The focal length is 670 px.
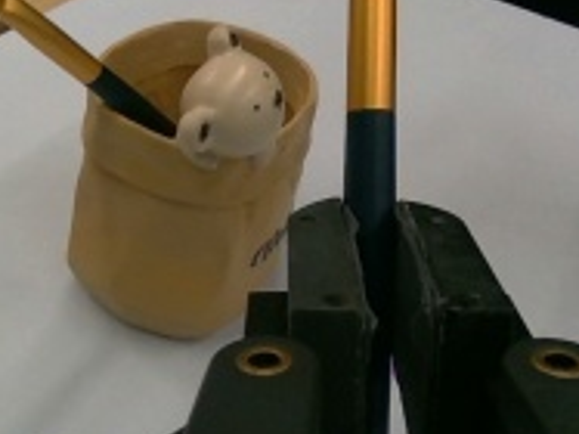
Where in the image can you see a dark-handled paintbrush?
[366, 116]

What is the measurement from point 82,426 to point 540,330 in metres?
0.176

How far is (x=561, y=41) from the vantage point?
466 mm

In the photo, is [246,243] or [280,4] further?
[280,4]

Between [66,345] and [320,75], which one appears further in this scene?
[320,75]

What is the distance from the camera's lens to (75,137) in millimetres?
304

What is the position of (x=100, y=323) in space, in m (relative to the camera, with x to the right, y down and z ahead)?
(-0.065, 0.037, 0.231)

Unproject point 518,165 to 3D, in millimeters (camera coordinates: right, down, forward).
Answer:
(119, -26, 348)

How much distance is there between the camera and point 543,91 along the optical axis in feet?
1.349

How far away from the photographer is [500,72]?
0.419 meters

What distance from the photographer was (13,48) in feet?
1.139

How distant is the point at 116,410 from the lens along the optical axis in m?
0.208

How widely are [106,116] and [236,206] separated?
0.145 feet

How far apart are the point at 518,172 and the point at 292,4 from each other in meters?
0.186

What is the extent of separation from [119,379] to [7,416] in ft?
0.113

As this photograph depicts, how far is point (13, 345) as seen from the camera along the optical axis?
0.219 metres

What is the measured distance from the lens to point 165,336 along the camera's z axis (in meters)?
0.229

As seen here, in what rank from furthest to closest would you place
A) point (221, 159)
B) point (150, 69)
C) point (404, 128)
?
point (404, 128)
point (150, 69)
point (221, 159)
